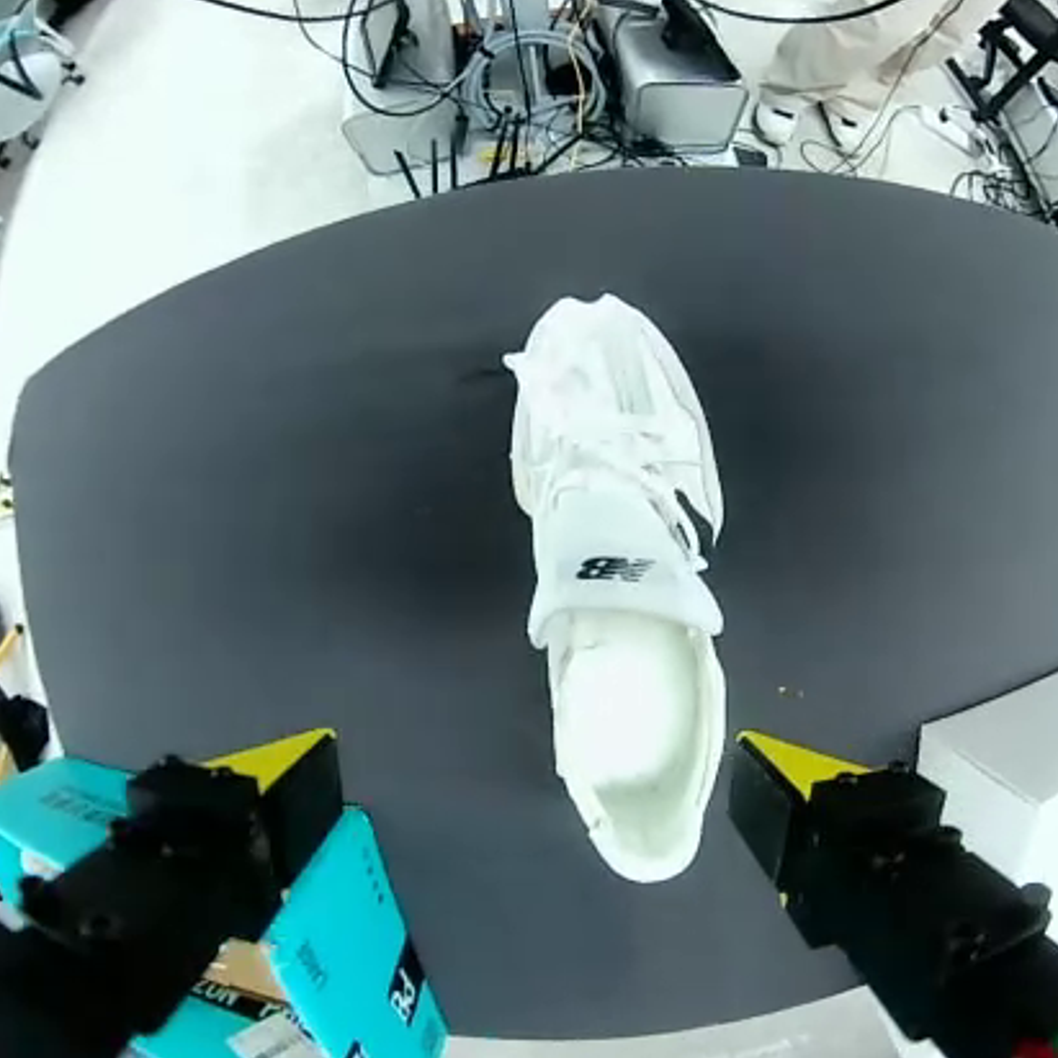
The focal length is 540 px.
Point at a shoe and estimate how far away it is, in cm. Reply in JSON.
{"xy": [616, 487], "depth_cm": 20.4}
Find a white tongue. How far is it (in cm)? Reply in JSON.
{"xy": [606, 552], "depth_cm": 16.8}
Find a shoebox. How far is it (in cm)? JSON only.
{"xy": [338, 987], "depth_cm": 22.9}
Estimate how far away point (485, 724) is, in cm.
32.7
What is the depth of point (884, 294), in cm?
28.4
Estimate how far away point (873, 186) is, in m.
0.28
